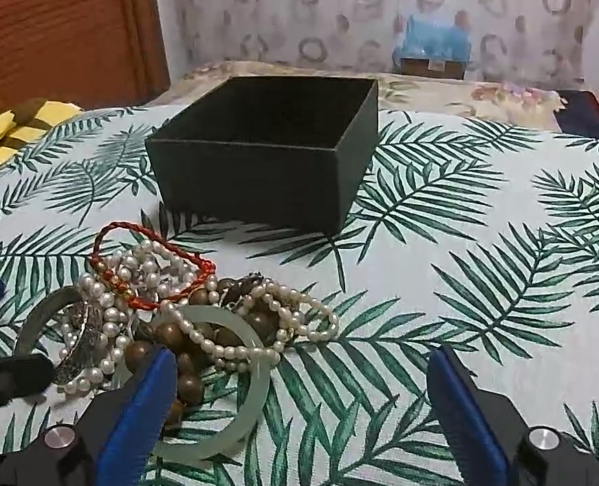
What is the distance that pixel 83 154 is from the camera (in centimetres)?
39.5

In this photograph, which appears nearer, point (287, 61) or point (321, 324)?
point (321, 324)

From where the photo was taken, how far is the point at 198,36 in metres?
2.198

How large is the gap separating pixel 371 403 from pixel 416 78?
54.17 inches

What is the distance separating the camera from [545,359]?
16.7 cm

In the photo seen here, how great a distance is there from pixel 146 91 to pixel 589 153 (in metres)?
1.471

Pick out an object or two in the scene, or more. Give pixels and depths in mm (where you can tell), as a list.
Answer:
- jade bangle (229, 435)
- black box (270, 153): 228 mm

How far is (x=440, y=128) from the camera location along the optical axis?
35.0cm

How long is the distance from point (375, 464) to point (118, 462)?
0.104 m

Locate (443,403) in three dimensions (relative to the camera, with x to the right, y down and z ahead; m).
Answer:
(0.037, 0.042, 0.100)

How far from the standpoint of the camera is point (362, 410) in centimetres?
16.2

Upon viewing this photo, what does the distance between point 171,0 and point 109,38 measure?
1.164 m

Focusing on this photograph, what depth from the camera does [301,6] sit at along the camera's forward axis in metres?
1.961

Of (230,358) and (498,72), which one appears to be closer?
(230,358)

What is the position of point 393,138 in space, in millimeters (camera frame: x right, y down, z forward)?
(80, -88, 346)

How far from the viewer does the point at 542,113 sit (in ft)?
3.615

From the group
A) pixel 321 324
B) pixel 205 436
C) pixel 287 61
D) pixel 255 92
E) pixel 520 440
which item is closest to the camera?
pixel 520 440

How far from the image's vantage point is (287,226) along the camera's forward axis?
26.1cm
